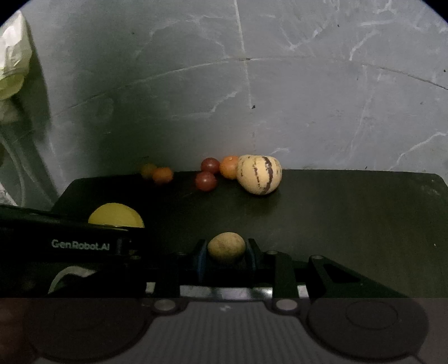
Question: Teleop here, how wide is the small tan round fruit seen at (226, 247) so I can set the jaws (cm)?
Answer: 2.6 cm

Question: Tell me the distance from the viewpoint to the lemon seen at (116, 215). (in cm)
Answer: 16.6 cm

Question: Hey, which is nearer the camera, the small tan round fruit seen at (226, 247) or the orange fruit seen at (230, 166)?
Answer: the small tan round fruit

